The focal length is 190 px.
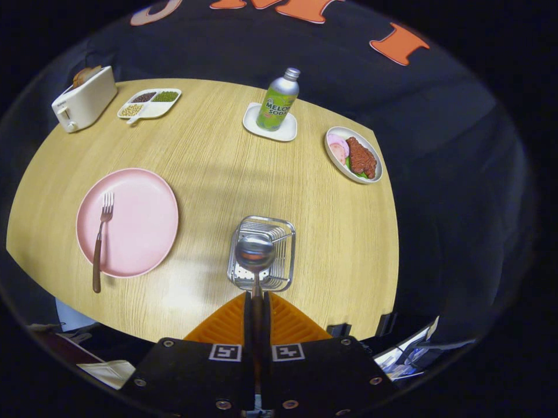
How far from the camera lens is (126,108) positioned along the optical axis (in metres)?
0.300

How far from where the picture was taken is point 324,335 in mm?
76

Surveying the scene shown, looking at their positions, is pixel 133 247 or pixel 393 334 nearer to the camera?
pixel 133 247

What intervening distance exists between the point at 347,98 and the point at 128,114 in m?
0.705

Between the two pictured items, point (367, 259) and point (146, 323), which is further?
point (367, 259)

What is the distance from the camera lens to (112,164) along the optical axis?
0.268 meters

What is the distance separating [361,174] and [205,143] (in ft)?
1.282

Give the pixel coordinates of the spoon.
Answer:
(254, 253)

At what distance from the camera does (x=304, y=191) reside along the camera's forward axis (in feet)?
1.313

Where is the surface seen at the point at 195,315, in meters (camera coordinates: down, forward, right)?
(0.198, 0.240, -0.130)

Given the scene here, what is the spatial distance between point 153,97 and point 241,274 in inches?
21.52

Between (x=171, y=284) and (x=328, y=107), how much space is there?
79.6 centimetres

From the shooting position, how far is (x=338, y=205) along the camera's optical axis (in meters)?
0.418

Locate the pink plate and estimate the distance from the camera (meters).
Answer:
(139, 220), 0.256 meters

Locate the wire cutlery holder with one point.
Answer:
(282, 247)

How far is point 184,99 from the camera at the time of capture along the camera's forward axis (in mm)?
386

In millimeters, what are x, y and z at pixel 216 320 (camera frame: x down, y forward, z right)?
(75, 88, -35)

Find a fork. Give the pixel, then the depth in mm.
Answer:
[100,238], 201 mm

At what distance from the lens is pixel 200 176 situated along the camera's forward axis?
332 mm

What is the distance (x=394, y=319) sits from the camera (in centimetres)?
33.1

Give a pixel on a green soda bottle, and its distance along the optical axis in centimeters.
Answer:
(278, 100), 32.1 centimeters

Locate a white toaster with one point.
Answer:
(83, 101)

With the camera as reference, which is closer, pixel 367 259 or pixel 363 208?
pixel 367 259
